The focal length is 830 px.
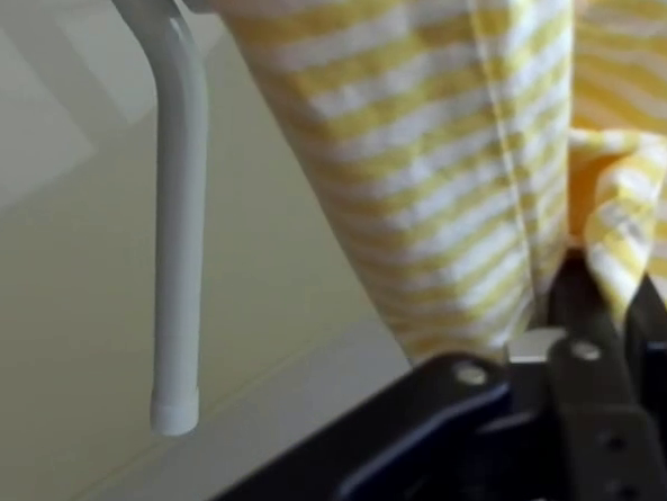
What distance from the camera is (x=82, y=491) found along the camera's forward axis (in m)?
1.824

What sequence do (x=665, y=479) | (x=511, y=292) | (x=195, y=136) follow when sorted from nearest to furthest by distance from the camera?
1. (x=665, y=479)
2. (x=511, y=292)
3. (x=195, y=136)

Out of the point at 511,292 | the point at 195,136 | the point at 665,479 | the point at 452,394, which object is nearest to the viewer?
the point at 665,479

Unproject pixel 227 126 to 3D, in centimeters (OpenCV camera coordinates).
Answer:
(-19.3, -23.3, 157.7)

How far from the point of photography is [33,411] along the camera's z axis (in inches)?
66.71

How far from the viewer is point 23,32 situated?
141.4cm

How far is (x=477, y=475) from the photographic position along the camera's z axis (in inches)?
4.79

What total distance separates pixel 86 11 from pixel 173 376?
124.5 centimetres

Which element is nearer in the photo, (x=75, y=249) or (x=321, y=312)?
(x=75, y=249)

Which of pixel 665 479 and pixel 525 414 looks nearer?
pixel 665 479

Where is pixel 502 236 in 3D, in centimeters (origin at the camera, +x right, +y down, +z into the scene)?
(3.0, -0.2, 14.4)

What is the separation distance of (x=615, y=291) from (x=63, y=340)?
162.5 centimetres

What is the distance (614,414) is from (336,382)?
173.0 centimetres

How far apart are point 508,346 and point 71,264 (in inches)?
61.17

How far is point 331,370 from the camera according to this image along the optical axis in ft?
6.035

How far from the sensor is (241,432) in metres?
1.811

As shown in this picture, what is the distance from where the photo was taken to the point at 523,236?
0.475 feet

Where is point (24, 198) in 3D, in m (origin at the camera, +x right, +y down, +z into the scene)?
(-0.530, -0.093, 1.528)

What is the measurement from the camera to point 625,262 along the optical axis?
14.6 centimetres

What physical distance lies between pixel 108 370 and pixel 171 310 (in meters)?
1.465

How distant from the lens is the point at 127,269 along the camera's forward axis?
165.5 centimetres

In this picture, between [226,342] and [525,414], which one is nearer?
[525,414]

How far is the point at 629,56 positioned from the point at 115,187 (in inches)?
58.97
